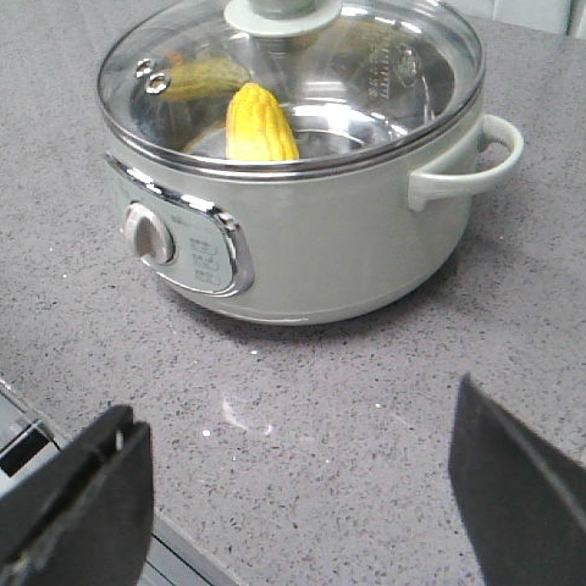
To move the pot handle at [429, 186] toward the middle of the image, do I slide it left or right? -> Left
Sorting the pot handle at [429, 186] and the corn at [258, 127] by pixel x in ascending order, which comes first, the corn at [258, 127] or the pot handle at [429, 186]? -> The corn
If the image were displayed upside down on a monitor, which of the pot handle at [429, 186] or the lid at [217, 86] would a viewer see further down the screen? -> The lid
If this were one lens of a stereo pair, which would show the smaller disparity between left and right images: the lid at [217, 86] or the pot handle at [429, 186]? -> The lid
